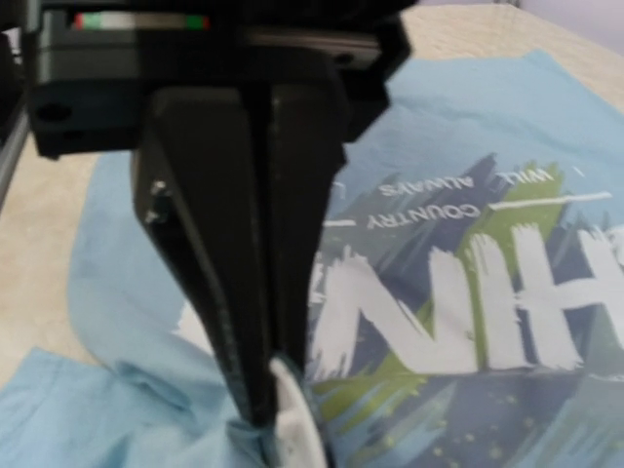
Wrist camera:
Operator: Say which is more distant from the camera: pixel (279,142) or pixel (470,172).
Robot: pixel (470,172)
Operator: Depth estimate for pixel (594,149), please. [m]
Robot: around 0.376 m
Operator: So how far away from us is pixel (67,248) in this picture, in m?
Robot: around 0.291 m
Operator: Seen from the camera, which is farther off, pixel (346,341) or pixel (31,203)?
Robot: pixel (31,203)
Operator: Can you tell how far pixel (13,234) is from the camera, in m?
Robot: around 0.302 m
